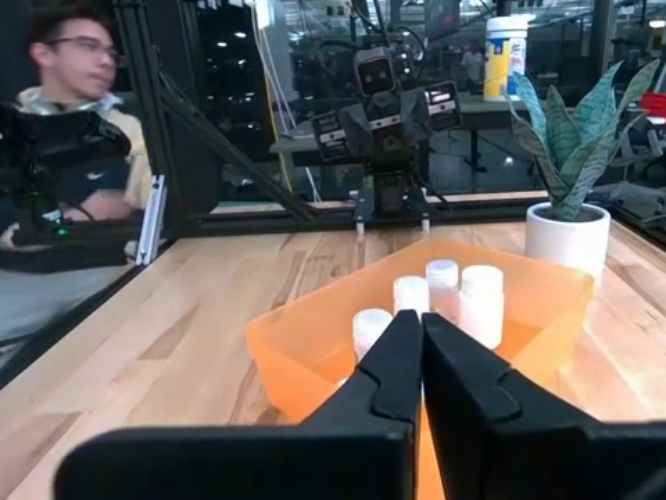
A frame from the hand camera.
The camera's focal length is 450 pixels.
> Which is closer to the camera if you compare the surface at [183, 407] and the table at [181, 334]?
The surface at [183, 407].
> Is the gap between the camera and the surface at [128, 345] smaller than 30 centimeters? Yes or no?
No.
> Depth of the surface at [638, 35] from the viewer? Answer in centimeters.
288.3 centimeters.
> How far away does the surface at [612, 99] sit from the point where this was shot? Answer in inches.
18.4 inches.
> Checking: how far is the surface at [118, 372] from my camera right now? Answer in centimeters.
43.6 centimeters.
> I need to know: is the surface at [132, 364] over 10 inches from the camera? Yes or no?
Yes.
